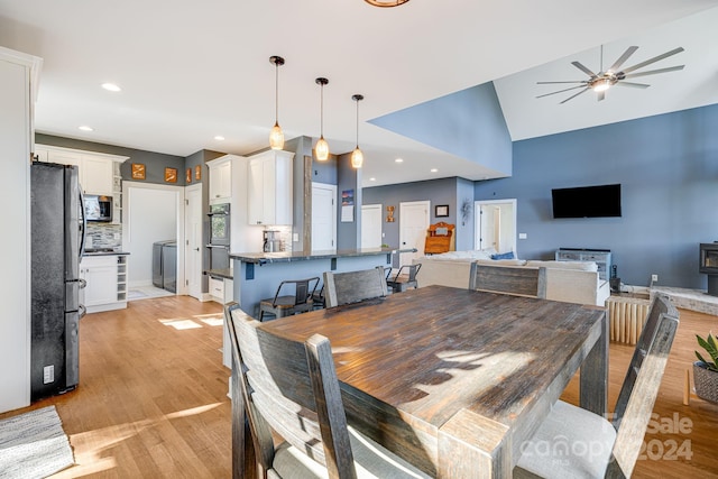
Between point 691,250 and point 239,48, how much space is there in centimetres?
764

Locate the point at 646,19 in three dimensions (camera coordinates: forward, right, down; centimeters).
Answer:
(211, 189, -145)

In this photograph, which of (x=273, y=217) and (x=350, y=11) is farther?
(x=273, y=217)

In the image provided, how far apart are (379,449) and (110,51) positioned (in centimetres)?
320

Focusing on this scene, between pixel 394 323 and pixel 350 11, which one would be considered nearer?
pixel 394 323

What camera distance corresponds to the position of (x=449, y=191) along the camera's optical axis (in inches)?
301

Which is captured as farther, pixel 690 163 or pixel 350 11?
pixel 690 163

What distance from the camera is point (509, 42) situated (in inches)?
92.6

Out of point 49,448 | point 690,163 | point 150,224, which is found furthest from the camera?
point 150,224

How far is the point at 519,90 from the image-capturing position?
254 inches

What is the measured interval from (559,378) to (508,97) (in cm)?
722

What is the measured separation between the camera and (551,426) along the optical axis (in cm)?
107

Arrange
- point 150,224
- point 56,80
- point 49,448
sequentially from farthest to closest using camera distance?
point 150,224 > point 56,80 > point 49,448

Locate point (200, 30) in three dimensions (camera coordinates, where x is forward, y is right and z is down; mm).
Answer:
(2207, -1092, -1435)

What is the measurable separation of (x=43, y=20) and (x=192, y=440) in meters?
2.84

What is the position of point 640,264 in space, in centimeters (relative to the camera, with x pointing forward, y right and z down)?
(614, 538, 47)

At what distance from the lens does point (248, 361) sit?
0.83 metres

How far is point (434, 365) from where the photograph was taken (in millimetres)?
877

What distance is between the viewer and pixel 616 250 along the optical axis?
6398 mm

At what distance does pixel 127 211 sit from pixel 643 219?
9770 mm

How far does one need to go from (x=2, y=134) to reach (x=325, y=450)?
2866 millimetres

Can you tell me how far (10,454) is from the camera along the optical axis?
169 cm

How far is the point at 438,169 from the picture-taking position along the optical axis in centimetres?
678
